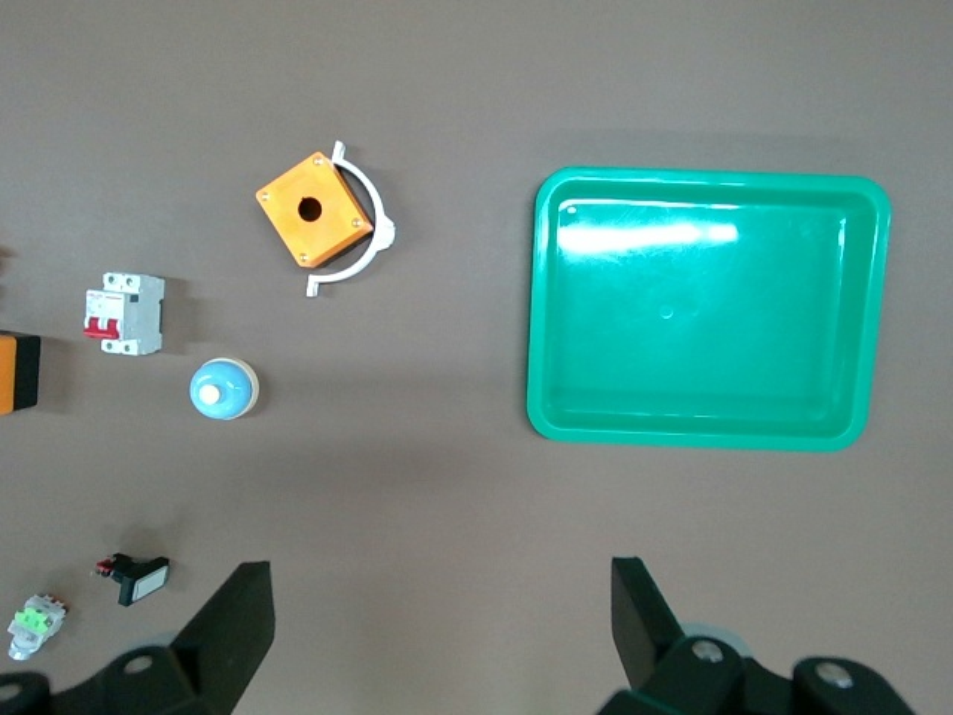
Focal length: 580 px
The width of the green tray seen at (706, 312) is 329 mm.
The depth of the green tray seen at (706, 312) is 574 mm.
